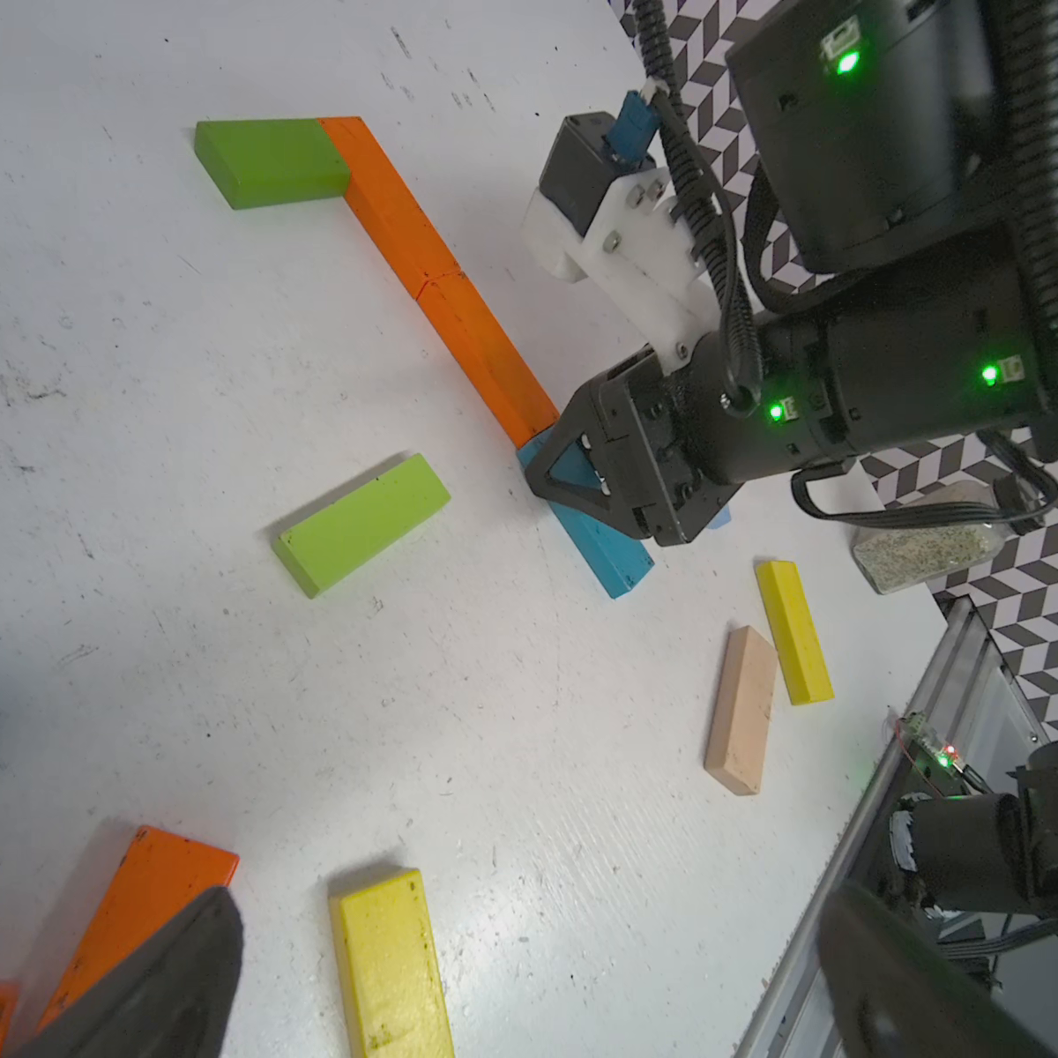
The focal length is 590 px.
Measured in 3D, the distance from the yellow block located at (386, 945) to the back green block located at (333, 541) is 0.133 m.
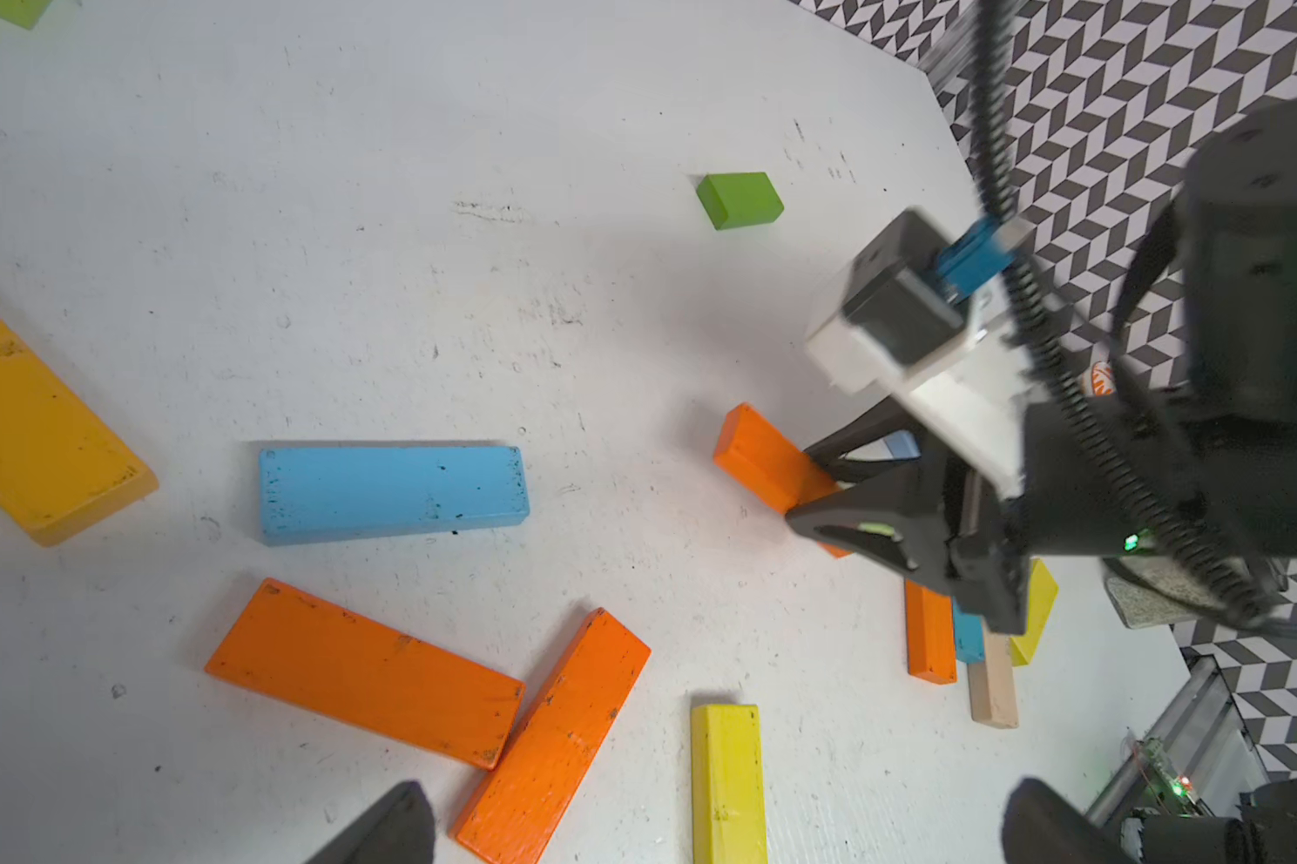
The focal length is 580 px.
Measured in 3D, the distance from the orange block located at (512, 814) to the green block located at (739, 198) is 0.357 m.
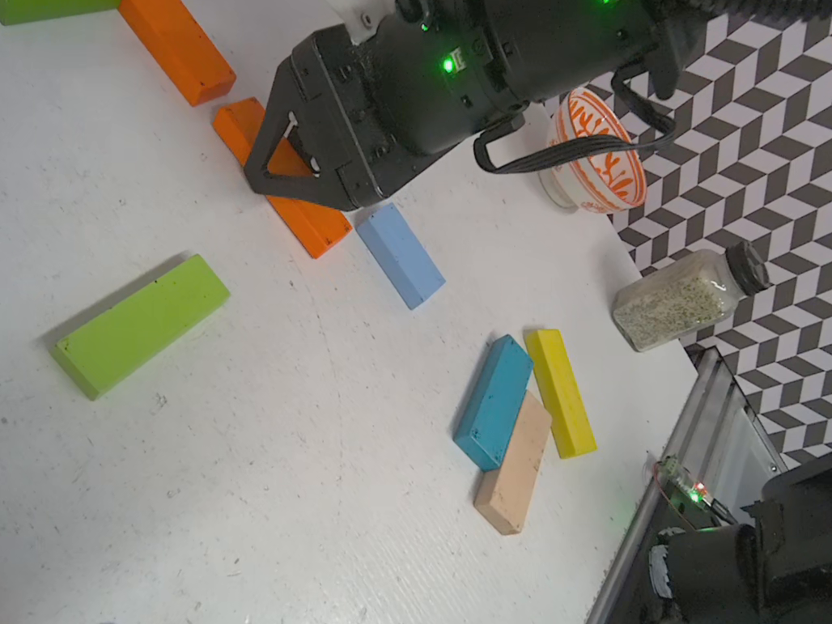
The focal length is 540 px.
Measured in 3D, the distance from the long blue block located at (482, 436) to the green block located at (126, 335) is 0.207 m.
